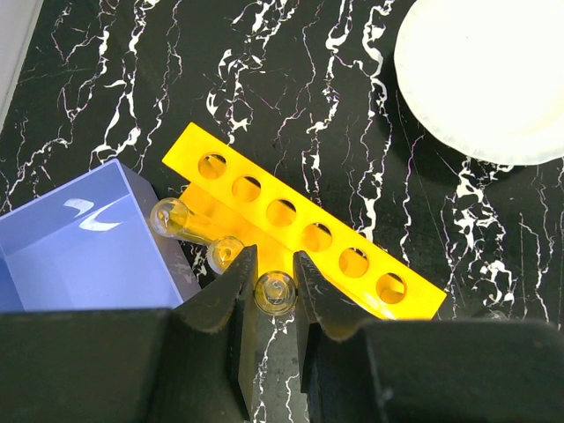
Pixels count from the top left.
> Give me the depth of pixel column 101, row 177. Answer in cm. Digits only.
28.9
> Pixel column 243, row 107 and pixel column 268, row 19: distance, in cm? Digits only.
10.8
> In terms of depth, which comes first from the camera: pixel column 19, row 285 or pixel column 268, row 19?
pixel column 19, row 285
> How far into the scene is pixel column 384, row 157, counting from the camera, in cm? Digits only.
35.4
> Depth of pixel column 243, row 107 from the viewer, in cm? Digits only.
36.4
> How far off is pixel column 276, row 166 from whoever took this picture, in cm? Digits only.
35.3
